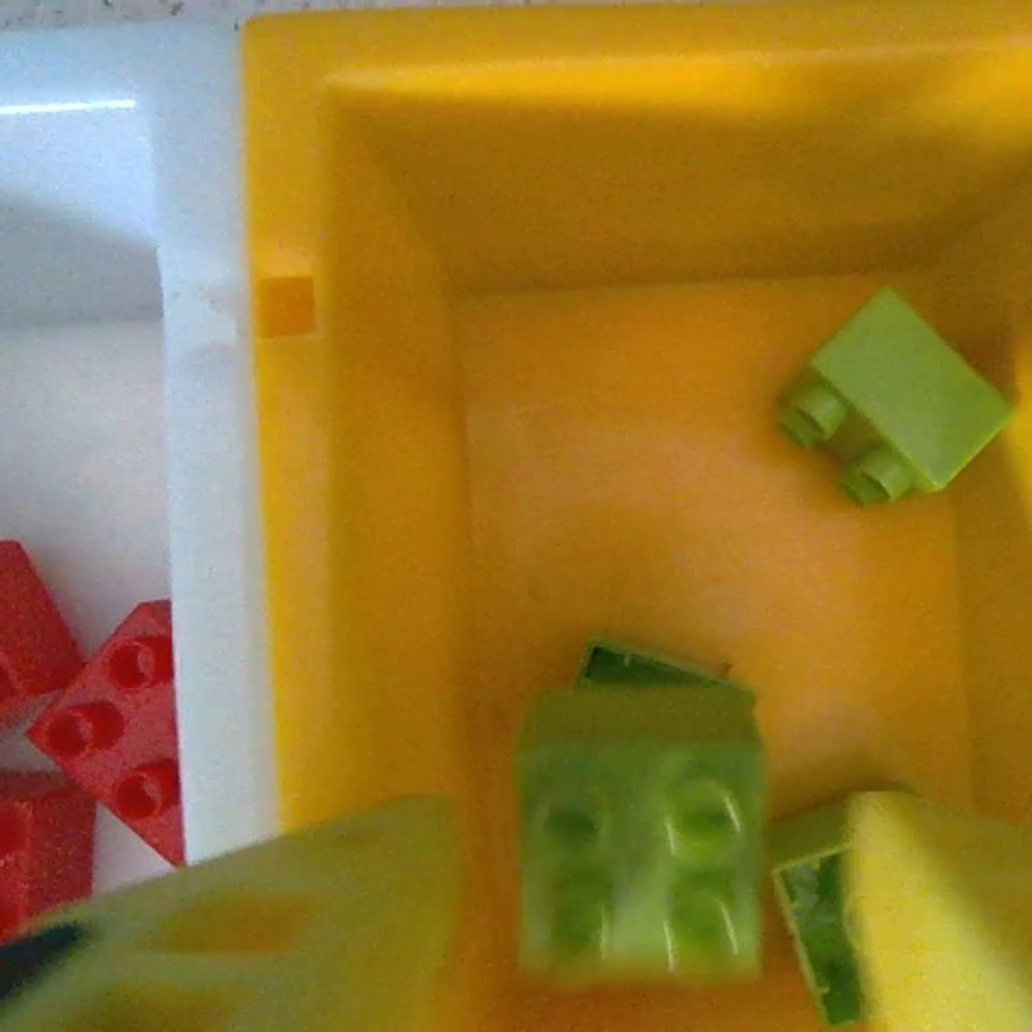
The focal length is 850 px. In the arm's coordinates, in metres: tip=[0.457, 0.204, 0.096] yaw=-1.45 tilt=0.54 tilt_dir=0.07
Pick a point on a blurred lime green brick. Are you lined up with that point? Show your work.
Blurred lime green brick: at (639, 830)
Spot straight below the gripper: (646, 791)
Error right in the image ≈ -0.002 m
Error up in the image ≈ -0.006 m
Image right, in the arm's axes = (cos(yaw), sin(yaw)) = (cos(-1.45), sin(-1.45)) = (0.121, -0.993)
Image up, in the arm's axes = (-sin(yaw), cos(yaw)) = (0.993, 0.121)
Move = error right × image right + error up × image up = -0.002 × (0.121, -0.993) + (-0.006) × (0.993, 0.121) = (-0.006, 0.001) m
Goal = tip + move = (0.457, 0.204) + (-0.006, 0.001) = (0.451, 0.205) m
Length of the move = √((-0.006)² + 0.001²) = 0.006 m
Lined up (within 0.02 m)? 0.006 < 0.02, so yes
